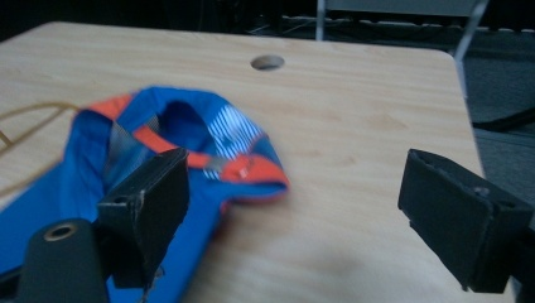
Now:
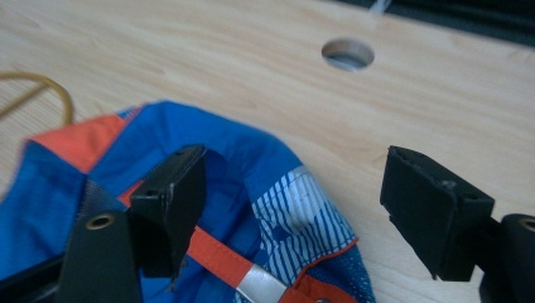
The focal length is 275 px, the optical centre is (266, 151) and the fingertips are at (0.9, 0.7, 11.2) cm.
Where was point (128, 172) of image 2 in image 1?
[137, 120]
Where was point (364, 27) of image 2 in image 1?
[278, 47]
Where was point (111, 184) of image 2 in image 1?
[127, 125]
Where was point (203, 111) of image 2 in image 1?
[178, 90]
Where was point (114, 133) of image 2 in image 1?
[127, 101]
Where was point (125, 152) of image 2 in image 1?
[134, 110]
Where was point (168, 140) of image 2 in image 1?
[157, 105]
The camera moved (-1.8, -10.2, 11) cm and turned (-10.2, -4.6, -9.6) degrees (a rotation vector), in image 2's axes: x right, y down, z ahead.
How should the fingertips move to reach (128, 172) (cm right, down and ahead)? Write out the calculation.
In image 1: (137, 120)
Lens distortion: small
Corrected for the turn = (137, 120) rotated by (10.2, 4.6, 9.6) degrees = (169, 51)
Disparity in y = 51 - 172 = -121 px
Pixels from centre = 51 - 151 = -100 px
Depth = (focal length · move down - pixels from centre · move ahead) / disparity = (275 · (-10.2) - (-100) · 11) / (-121) = (-2805 - (-1100)) / (-121) = -1705 / (-121) = 14.1 cm
Right of the camera = (x - centre x) · depth / focal length = (128 - 266) · 14.1 / 275 = -7.1 cm
Down from the camera = (y - centre y) · depth / focal length = (172 - 151) · 14.1 / 275 = 1.1 cm
From the fingertips = (right, down, depth) - fingertips = (-7.1, 1.1, 14.1) - (0.9, 0.7, 11.2) = (-8.0, 0.4, 2.9) cm
Between the fingers? no
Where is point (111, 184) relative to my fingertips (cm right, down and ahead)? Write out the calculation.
In image 1: (127, 125)
Lens distortion: small
Corrected for the turn = (127, 125) rotated by (10.2, 4.6, 9.6) degrees = (159, 55)
Disparity in y = 55 - 184 = -129 px
Pixels from centre = 55 - 151 = -96 px
Depth = (focal length · move down - pixels from centre · move ahead) / disparity = (275 · (-10.2) - (-96) · 11) / (-129) = (-2805 - (-1056)) / (-129) = -1749 / (-129) = 13.6 cm
Right of the camera = (x - centre x) · depth / focal length = (111 - 266) · 13.6 / 275 = -7.7 cm
Down from the camera = (y - centre y) · depth / focal length = (184 - 151) · 13.6 / 275 = 1.6 cm
From the fingertips = (right, down, depth) - fingertips = (-7.7, 1.6, 13.6) - (0.9, 0.7, 11.2) = (-8.6, 0.9, 2.4) cm
Between the fingers? no
